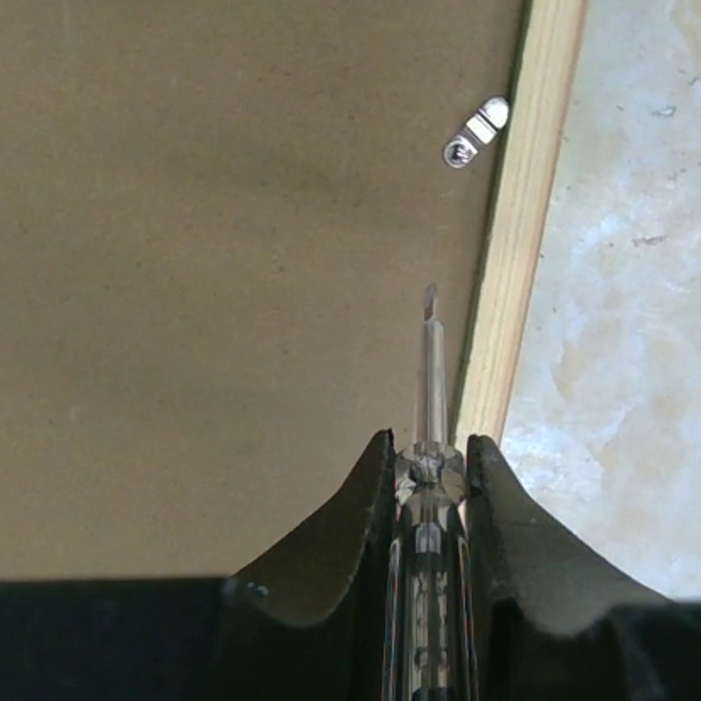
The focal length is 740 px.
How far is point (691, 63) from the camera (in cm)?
21.7
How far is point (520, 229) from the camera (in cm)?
21.3
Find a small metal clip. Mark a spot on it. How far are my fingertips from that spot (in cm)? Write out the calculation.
Where the fingertips would meet: at (436, 455), depth: about 14.9 cm
Small metal clip: at (481, 129), depth: about 21.1 cm
Forward = object depth - fingertip depth = 21.1 - 14.9 = 6.2 cm
Right of the fingertips: about 1.3 cm
Down from the fingertips: about -8.6 cm
Straight-line distance = sqrt(forward^2 + right^2 + down^2) = sqrt(6.2^2 + 1.3^2 + (-8.6)^2) = 10.7 cm
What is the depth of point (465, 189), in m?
0.217
